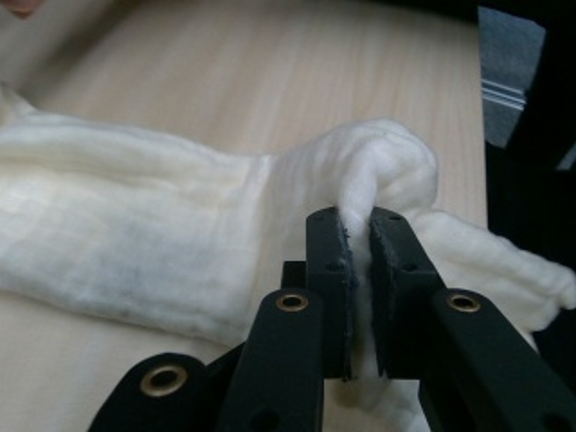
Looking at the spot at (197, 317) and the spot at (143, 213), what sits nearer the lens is the spot at (197, 317).
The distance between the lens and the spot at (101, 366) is 0.135 m.
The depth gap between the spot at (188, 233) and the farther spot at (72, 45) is 0.056 m.
